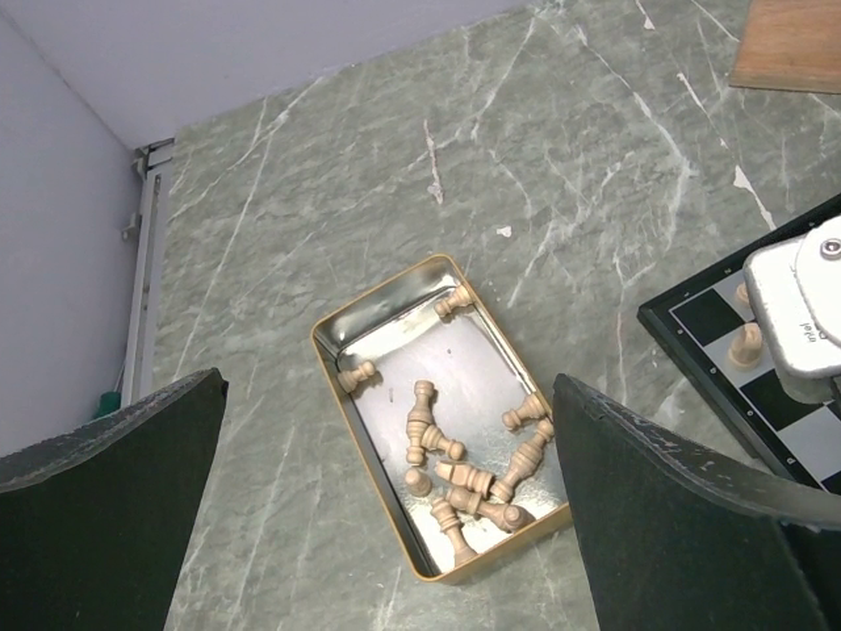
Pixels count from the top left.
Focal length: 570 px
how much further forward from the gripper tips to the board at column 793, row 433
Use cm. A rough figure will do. 7 cm
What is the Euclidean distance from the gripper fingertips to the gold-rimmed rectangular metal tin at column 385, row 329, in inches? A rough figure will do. 12 in
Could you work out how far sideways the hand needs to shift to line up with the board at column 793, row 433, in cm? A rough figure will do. right by 22 cm
